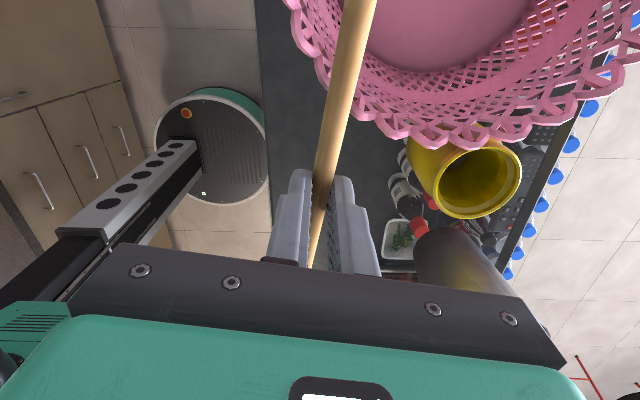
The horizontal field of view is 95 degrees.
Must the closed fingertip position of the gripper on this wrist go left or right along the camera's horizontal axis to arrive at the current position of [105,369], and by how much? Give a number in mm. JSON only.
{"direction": "left", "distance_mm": 35}

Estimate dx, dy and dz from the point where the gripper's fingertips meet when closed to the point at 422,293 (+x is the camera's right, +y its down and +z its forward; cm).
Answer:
(2.8, 3.2, -8.6)

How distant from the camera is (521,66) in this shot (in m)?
0.196

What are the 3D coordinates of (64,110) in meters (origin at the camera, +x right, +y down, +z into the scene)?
(-0.968, -0.339, 1.119)

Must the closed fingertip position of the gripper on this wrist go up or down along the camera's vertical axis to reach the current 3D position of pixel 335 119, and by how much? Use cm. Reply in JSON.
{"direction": "up", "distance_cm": 3.0}

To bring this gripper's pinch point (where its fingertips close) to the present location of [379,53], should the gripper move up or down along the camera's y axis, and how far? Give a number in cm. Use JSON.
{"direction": "up", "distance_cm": 10.6}

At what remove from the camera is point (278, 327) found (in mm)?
62

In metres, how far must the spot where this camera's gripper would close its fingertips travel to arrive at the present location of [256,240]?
1.963

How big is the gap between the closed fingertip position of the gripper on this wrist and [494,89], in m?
0.139

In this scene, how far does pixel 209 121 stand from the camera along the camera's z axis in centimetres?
134.5

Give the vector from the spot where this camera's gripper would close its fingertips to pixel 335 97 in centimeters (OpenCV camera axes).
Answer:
(0.7, -3.9, -3.4)

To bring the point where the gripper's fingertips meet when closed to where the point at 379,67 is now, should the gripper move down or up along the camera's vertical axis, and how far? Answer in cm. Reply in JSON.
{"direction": "up", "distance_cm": 9.4}

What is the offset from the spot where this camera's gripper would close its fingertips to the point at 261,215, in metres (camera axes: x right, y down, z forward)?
(-0.384, 0.109, 1.779)

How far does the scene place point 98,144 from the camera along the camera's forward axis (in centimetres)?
129.4

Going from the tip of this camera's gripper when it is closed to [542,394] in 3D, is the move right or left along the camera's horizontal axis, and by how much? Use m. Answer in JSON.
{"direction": "right", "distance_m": 0.045}

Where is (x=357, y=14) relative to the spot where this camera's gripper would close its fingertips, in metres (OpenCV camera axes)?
(0.015, -0.065, -0.051)

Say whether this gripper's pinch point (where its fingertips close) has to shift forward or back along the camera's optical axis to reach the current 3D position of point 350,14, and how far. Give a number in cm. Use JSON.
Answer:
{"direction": "back", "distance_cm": 5.0}

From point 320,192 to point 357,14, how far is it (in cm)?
8.1
